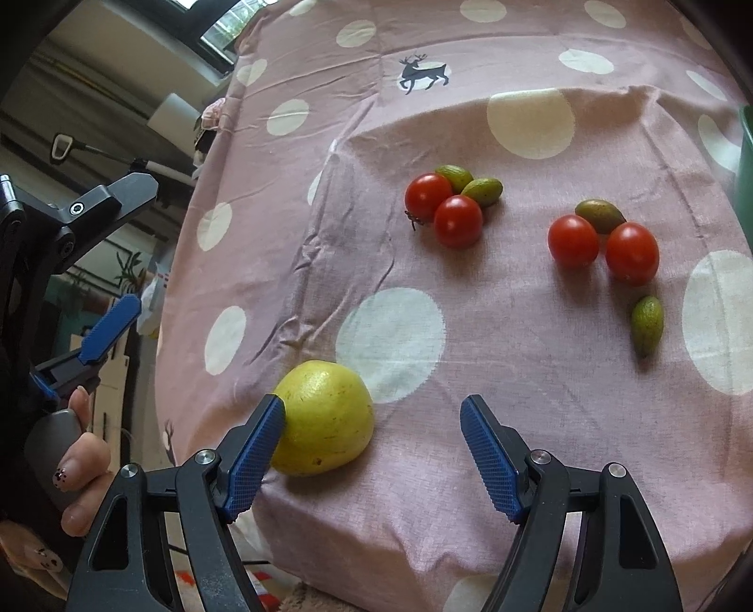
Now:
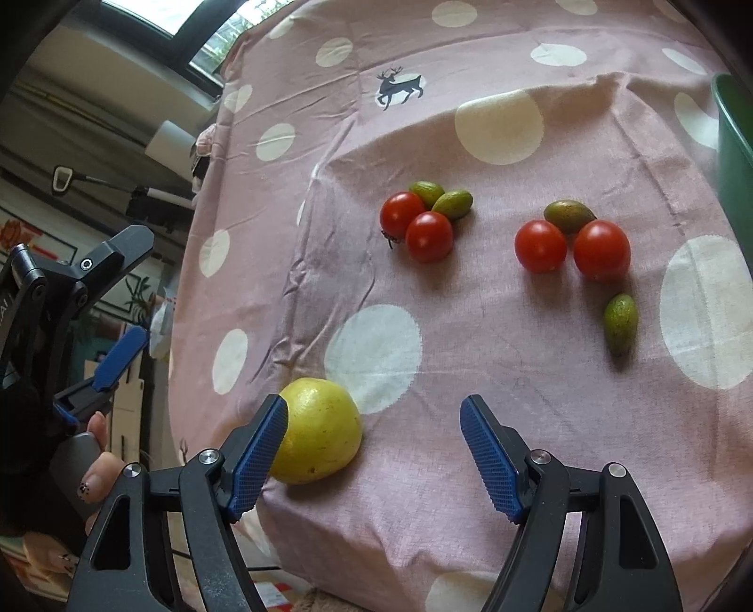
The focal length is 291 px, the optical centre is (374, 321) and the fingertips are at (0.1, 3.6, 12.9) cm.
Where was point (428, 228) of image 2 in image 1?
[457, 212]
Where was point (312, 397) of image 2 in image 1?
[322, 380]
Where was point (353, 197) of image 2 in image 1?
[374, 175]
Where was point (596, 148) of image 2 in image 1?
[625, 154]
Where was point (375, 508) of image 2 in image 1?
[394, 506]
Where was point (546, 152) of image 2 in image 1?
[575, 152]
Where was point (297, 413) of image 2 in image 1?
[305, 397]
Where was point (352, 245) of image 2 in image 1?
[371, 224]
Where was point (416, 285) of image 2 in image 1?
[440, 270]
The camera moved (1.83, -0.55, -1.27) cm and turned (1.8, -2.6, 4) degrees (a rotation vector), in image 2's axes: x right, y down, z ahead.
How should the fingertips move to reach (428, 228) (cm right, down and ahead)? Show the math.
Match in image 1: (457, 212)
Lens distortion: too large to triangulate
Depth by eye: about 16.1 cm
Right of the camera: about 3.1 cm
Down from the camera: about -5.4 cm
From the fingertips = (right, down, depth) - fingertips = (3.1, -5.4, 16.1) - (0.1, 3.6, 12.9) = (3.0, -9.0, 3.2) cm
Between the fingers? no
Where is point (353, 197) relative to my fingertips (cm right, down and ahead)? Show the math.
Match in image 1: (374, 175)
Lens distortion: small
Corrected for the turn = (374, 175) rotated by (-1.8, 2.6, -4) degrees = (377, 186)
Shift in x = 377 - 353 = 24 px
Pixels from centre = 377 - 374 = 3 px
Depth = (focal length * move right - pixels from centre * move ahead) / shift = (291 * 1.83 - 3 * (-1.27)) / 24 = (532.53 - (-3.81)) / 24 = 536.34 / 24 = 22.3 cm
Right of the camera: about -1.7 cm
Down from the camera: about -10.2 cm
From the fingertips = (right, down, depth) - fingertips = (-1.7, -10.2, 22.3) - (0.1, 3.6, 12.9) = (-1.8, -13.8, 9.4) cm
Between the fingers? no
